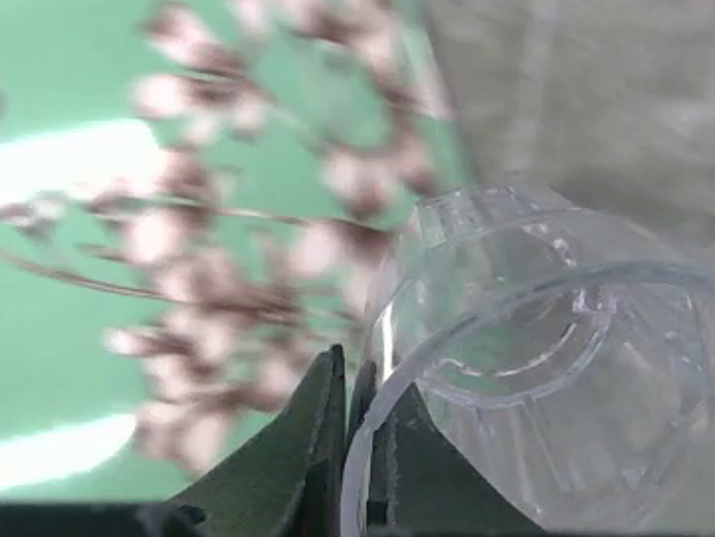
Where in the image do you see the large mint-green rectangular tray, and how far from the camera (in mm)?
(70, 64), 260 mm

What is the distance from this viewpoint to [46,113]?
26.1 cm

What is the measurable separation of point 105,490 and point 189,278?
0.080m

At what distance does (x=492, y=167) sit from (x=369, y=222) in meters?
0.050

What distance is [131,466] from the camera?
27.4cm

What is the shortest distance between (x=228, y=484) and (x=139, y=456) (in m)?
0.203

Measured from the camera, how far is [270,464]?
3.61 inches

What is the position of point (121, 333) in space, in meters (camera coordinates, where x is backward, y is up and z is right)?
(-0.270, -0.022, -0.080)

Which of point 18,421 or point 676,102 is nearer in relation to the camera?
point 18,421

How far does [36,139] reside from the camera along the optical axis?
26.1 centimetres

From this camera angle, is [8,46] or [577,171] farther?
[577,171]

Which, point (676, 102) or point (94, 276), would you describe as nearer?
point (94, 276)

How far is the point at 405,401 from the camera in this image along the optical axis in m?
0.117

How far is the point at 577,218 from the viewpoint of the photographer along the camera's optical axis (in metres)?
0.284

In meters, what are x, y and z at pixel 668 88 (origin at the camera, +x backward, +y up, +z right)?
(-0.288, 0.068, 0.118)

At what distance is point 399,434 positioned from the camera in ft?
0.333

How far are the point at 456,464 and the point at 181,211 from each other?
7.70 inches

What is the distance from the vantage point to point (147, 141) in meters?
0.265

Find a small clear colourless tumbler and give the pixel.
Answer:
[622,379]
